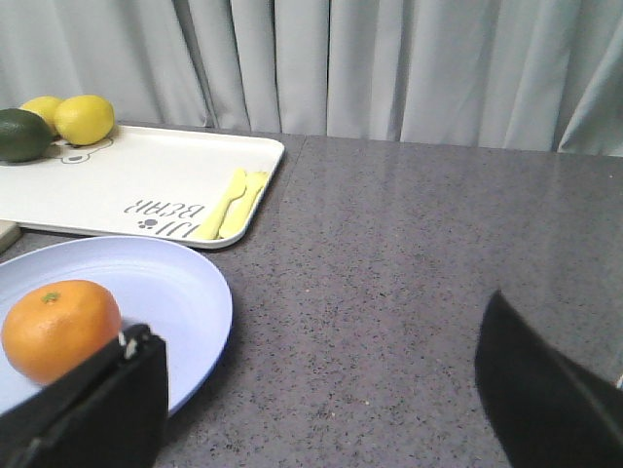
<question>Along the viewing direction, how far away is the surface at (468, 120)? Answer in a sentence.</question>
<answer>It's roughly 27.4 inches from the lens.</answer>
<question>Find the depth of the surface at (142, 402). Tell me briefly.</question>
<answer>Around 4.1 inches.</answer>
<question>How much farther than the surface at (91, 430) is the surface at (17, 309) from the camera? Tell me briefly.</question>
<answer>9.5 inches more distance.</answer>
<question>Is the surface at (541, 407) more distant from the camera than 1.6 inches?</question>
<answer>Yep</answer>
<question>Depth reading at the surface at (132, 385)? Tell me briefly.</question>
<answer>Roughly 3.9 inches.</answer>
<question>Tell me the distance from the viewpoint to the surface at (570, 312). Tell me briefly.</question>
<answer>Somewhere near 16.3 inches.</answer>
